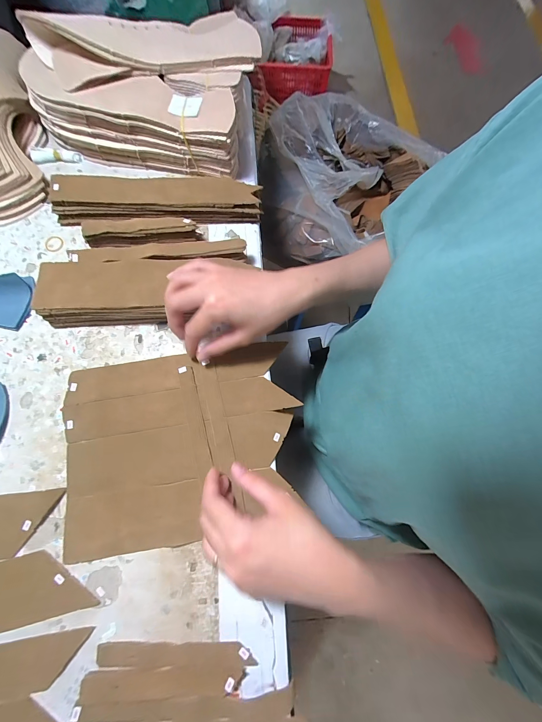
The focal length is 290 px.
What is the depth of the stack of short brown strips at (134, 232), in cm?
34.6
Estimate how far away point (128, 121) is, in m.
0.333
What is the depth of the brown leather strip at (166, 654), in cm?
24.7
